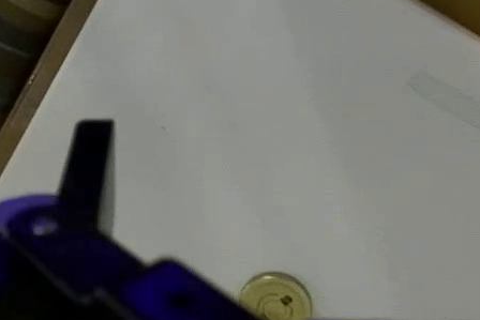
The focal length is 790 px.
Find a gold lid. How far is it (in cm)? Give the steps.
Pixel: (275, 296)
Endpoints: (251, 279), (306, 319)
Size in pixels = sqrt((306 - 251)^2 + (319 - 279)^2) = 68 px
Actual size: about 6.3 cm
Distance from the camera = focal length * actual size / size in pixels = 790 * 6.3 / 68 = 73.2 cm
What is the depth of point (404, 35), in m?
0.650
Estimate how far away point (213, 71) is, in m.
0.680
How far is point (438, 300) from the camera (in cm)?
70.3
